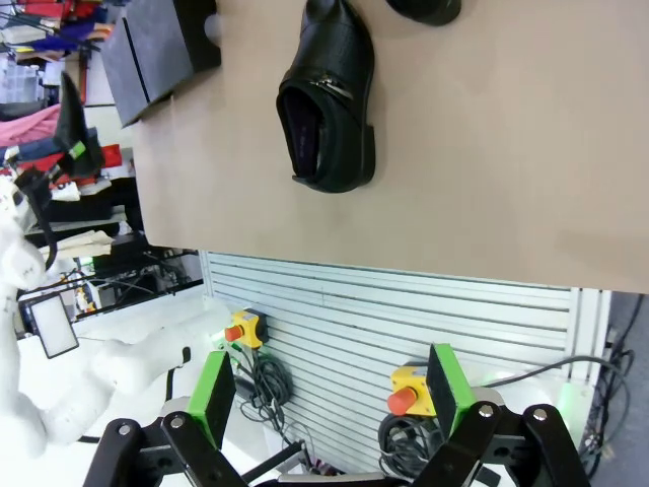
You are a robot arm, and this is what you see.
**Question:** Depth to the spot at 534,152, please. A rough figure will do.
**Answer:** 31 centimetres

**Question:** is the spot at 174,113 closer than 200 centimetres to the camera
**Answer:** Yes

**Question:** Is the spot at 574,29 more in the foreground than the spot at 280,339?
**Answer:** Yes

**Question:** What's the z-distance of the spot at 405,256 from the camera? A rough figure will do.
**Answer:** 44 centimetres

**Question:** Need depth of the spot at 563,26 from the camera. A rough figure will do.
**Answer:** 25 centimetres

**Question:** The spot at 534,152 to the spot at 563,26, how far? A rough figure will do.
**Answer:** 13 centimetres

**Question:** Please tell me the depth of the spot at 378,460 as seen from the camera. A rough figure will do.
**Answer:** 74 centimetres

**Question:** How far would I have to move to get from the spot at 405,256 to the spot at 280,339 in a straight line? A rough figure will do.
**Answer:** 55 centimetres

